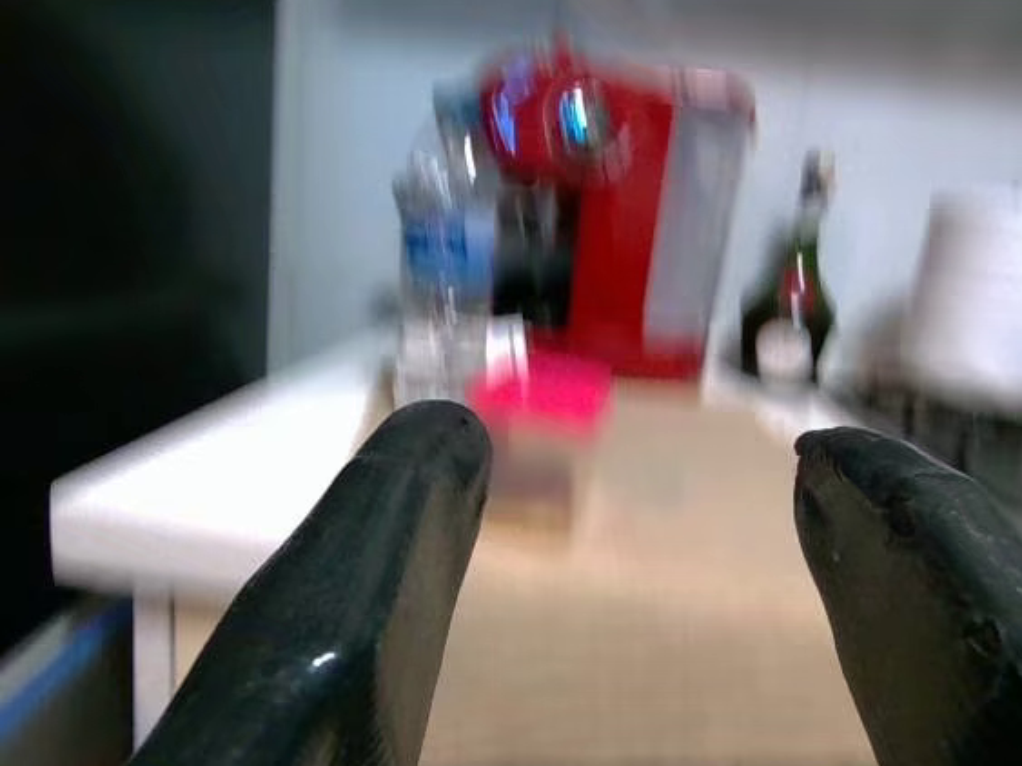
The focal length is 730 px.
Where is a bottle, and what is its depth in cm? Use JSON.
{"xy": [788, 318], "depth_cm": 75.8}
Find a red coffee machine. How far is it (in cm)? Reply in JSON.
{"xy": [636, 147], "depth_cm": 61.6}
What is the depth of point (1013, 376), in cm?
63.5
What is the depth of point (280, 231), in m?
0.88
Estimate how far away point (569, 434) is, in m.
0.33
